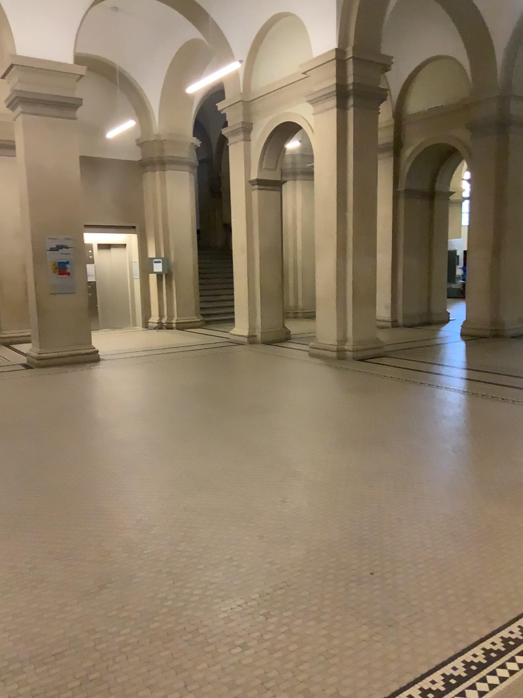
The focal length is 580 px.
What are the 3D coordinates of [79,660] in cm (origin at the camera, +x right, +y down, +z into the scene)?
(-72, 126, 230)

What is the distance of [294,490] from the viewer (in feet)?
12.9

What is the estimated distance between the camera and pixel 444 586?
2752mm

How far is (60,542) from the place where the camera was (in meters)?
3.26

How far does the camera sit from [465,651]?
89.6 inches

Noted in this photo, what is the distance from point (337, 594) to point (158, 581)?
2.88 feet

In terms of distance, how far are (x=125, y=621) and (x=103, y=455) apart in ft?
7.56

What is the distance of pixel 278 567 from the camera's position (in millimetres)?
2959

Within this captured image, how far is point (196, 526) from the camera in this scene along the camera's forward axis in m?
3.44

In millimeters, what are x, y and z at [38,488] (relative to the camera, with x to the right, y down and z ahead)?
(-1562, 1030, 4062)

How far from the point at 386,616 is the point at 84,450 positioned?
3.09 meters

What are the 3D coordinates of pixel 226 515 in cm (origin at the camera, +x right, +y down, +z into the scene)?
(-21, 108, 358)

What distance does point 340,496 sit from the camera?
12.6ft

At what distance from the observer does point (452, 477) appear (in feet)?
13.5

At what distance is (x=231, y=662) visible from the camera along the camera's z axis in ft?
7.41
